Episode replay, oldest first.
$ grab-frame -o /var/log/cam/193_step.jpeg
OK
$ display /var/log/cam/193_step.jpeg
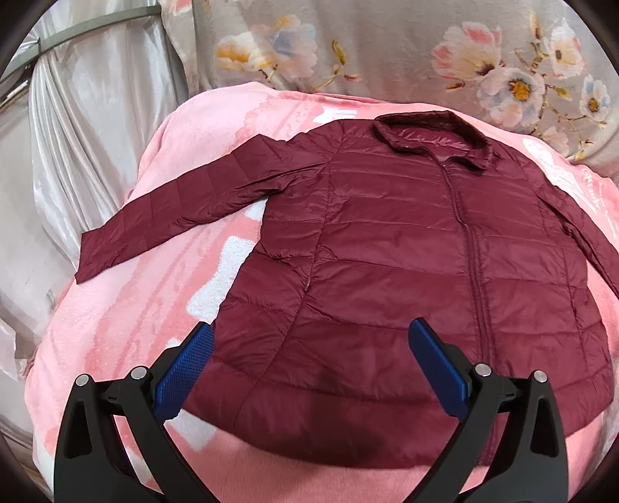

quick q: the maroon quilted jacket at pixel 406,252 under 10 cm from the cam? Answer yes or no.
no
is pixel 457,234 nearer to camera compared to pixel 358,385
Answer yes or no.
no
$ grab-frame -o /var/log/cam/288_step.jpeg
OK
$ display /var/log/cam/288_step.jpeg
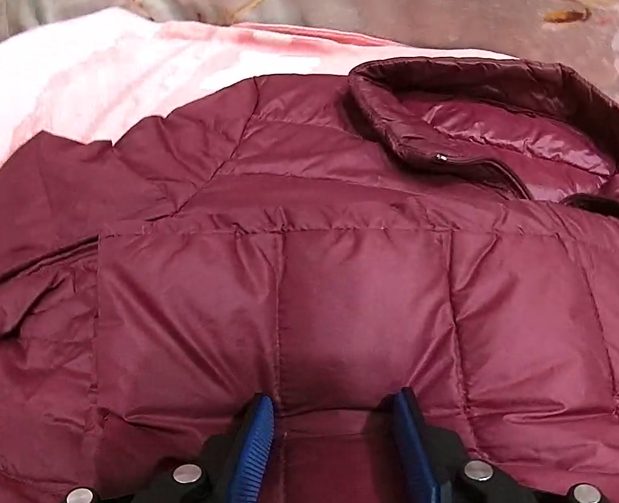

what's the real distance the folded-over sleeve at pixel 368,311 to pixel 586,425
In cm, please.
about 8.5 cm
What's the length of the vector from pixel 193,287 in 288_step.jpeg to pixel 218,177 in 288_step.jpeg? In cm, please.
about 9.2 cm
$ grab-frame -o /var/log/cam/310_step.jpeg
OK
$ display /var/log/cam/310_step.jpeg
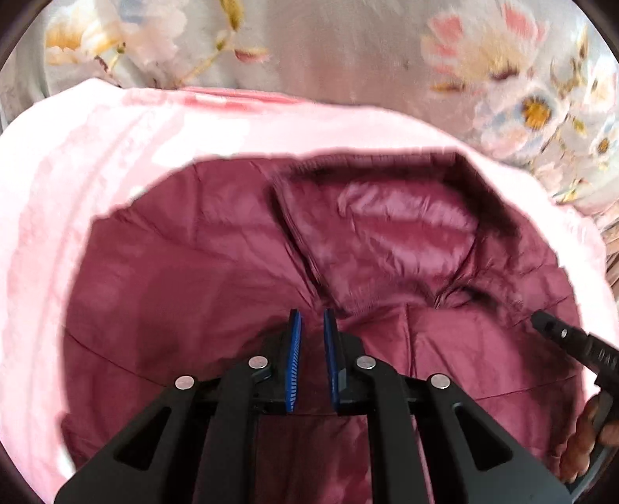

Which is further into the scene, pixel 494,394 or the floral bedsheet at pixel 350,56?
the floral bedsheet at pixel 350,56
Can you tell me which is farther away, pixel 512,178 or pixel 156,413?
pixel 512,178
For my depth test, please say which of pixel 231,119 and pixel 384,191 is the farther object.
pixel 231,119
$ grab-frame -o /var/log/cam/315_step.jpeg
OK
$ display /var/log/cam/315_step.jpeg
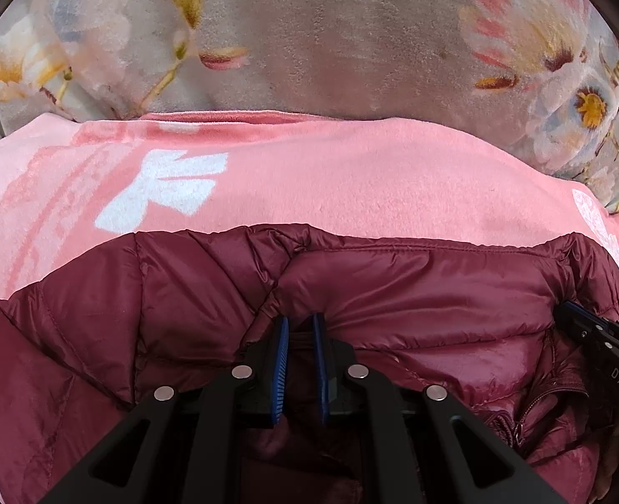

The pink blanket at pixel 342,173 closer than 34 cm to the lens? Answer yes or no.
yes
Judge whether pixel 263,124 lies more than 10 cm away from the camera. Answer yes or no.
yes
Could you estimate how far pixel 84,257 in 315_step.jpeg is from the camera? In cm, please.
about 8.7 cm
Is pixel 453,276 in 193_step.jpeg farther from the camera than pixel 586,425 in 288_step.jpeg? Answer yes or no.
yes
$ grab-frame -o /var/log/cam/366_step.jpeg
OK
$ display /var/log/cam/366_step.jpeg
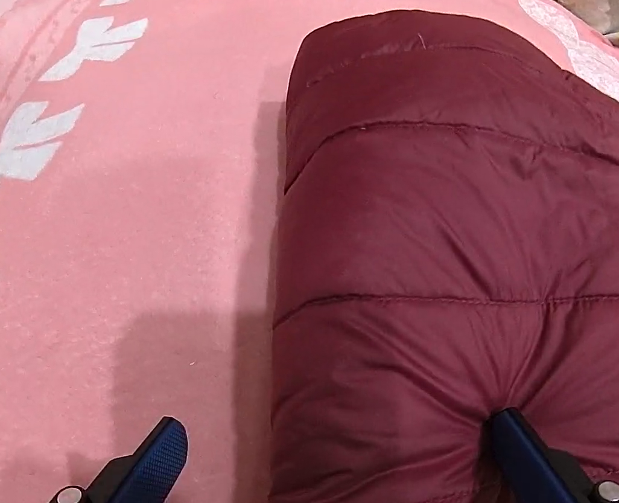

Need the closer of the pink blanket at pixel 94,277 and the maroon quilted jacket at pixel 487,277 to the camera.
the maroon quilted jacket
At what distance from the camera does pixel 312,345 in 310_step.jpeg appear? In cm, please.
about 11.6 cm
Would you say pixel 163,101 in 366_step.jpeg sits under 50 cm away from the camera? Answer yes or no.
yes
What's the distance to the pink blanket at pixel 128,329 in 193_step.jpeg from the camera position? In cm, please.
about 21.5 cm
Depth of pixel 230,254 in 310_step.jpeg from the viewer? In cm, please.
about 14.5 cm
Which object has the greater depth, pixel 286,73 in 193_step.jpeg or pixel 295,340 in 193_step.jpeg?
pixel 286,73 in 193_step.jpeg
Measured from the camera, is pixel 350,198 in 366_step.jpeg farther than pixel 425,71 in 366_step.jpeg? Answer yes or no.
no
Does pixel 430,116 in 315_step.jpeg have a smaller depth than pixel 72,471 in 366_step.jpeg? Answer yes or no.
no
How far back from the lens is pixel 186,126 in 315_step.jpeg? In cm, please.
about 20.6 cm
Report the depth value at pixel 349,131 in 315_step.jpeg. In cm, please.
about 21.8 cm
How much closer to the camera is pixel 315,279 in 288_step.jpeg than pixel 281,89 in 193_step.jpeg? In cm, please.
41.7 cm
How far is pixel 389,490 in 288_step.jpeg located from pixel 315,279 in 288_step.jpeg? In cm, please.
about 6.9 cm
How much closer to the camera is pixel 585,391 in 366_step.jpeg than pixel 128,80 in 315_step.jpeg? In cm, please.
7.5 cm
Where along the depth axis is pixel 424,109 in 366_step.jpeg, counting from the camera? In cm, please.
about 13.1 cm
